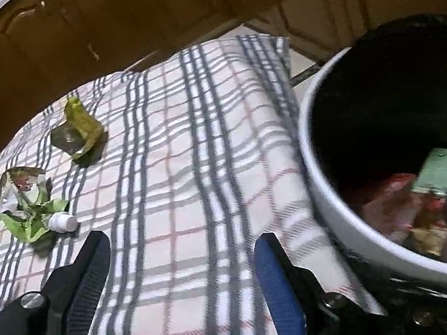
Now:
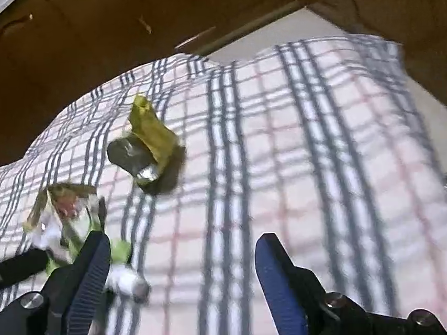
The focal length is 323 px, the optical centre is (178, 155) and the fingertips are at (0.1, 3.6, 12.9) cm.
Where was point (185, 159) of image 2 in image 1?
[107, 140]
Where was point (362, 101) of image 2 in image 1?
[231, 78]
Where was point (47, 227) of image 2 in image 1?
[7, 199]
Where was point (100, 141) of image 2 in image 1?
[48, 139]
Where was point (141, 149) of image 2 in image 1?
[76, 136]
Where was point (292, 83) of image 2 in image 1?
[186, 75]
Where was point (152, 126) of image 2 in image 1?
[81, 116]
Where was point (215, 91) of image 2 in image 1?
[132, 90]
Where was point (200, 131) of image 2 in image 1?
[119, 118]
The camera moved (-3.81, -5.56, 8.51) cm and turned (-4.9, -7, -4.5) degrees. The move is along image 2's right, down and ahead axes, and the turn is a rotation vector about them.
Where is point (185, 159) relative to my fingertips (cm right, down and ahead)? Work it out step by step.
In image 1: (107, 140)
Lens distortion: small
With the camera's turn undone = (107, 140) rotated by (4.9, 7, 4.5) degrees = (150, 109)
Disparity in y = 109 - 159 = -50 px
Pixels from centre = 109 - 155 = -46 px
Depth = (focal length * move down - pixels from centre * move ahead) / disparity = (323 * (-5.56) - (-46) * 8.51) / (-50) = (-1795.88 - (-391.46)) / (-50) = -1404.42 / (-50) = 28.1 cm
Right of the camera = (x - centre x) * depth / focal length = (185 - 178) * 28.1 / 323 = 0.6 cm
Down from the camera = (y - centre y) * depth / focal length = (159 - 155) * 28.1 / 323 = 0.3 cm
From the fingertips = (right, down, depth) - fingertips = (0.6, 0.3, 28.1) - (0.1, 3.6, 12.9) = (0.5, -3.3, 15.2) cm
Would the fingertips close on that exact spot? no
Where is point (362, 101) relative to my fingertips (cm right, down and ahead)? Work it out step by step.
In image 1: (231, 78)
Lens distortion: too large to triangulate
Depth by eye ~ 20.2 cm
Right of the camera ~ 13.2 cm
Down from the camera ~ -3.9 cm
From the fingertips = (right, down, depth) - fingertips = (13.2, -3.9, 20.2) - (0.1, 3.6, 12.9) = (13.1, -7.5, 7.3) cm
Would the fingertips close on that exact spot? no
